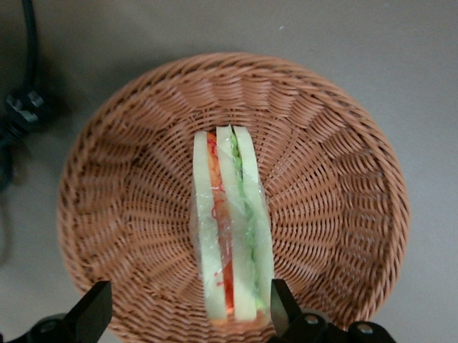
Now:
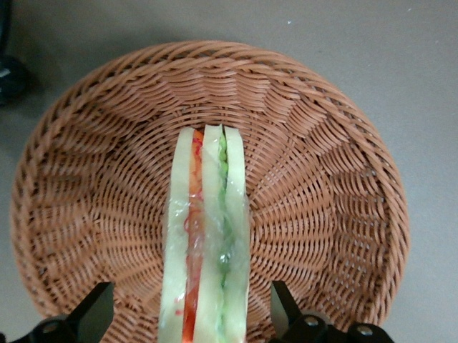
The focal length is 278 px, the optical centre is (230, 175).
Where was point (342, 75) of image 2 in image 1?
[333, 68]
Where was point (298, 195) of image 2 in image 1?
[306, 179]
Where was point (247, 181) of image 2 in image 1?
[259, 171]
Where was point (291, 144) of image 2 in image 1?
[295, 135]
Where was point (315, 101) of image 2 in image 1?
[312, 94]
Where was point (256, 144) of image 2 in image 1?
[264, 138]
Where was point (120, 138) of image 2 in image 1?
[143, 147]
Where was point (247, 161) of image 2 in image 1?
[257, 154]
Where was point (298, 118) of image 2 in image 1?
[299, 111]
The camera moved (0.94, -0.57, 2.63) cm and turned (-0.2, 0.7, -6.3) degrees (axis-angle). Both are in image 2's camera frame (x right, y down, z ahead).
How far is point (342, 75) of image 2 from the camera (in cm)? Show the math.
Same point in image 1: (333, 68)
Lens distortion: small
With the camera's turn undone = (333, 68) rotated by (0.2, -0.7, 6.3) degrees = (340, 79)
Parallax in y = 79 - 75 = 4 px, too small to triangulate
Depth: about 22.0 cm
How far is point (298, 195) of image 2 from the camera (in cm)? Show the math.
Same point in image 1: (306, 179)
Lens distortion: small
With the camera's turn undone = (306, 179) rotated by (0.2, -0.7, 6.3) degrees = (302, 186)
Parallax in y = 186 - 195 = -9 px, too small to triangulate
Depth: about 23.3 cm
